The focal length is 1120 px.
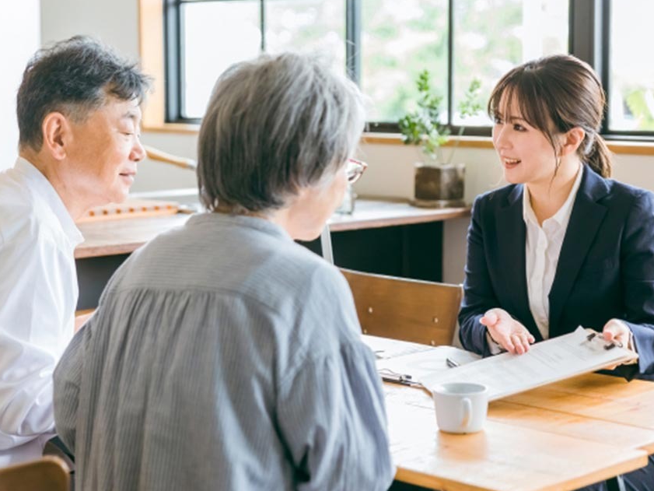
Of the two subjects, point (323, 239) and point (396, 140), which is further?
point (396, 140)

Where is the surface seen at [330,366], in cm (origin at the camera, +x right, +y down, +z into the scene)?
(0, 14, 134)

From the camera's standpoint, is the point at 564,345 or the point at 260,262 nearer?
the point at 260,262

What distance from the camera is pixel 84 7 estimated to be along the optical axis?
5.67 metres

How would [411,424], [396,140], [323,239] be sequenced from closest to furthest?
[411,424], [323,239], [396,140]

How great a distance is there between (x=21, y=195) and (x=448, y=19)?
2.77m

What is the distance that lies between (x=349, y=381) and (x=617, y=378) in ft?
3.10

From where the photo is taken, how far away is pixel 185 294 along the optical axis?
54.3 inches

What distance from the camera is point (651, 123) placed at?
3857 mm

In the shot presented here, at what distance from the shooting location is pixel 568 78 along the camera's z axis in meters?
2.39

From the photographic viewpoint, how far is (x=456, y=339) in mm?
4151

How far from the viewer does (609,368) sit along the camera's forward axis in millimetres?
2044

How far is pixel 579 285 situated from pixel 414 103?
2.38 m

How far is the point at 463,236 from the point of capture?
421 cm

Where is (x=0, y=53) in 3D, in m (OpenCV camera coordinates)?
(-1.37, -0.81, 4.71)

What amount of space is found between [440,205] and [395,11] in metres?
0.97

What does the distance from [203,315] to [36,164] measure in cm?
84

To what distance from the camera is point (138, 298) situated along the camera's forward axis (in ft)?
4.67

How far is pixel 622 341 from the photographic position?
2.11m

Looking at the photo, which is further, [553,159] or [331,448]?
[553,159]

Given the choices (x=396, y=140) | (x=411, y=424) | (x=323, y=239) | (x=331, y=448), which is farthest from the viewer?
(x=396, y=140)

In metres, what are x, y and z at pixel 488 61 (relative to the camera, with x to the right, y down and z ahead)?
(0.63, -0.72, 4.35)

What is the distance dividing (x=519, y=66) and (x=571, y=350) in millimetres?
706
